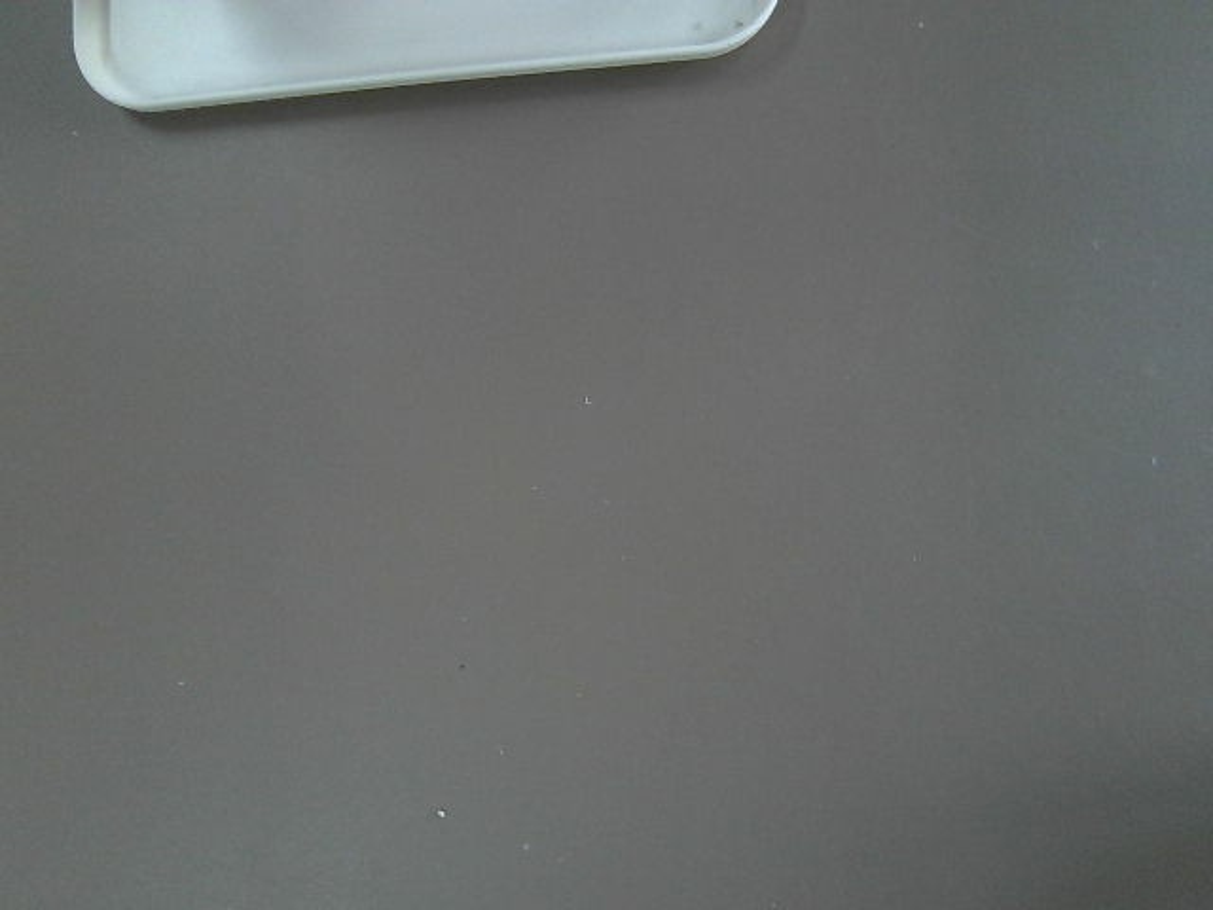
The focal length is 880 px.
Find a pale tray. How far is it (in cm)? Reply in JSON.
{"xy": [417, 50], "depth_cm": 37.4}
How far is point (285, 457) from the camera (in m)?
0.379
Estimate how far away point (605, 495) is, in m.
0.363
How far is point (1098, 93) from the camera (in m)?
0.349
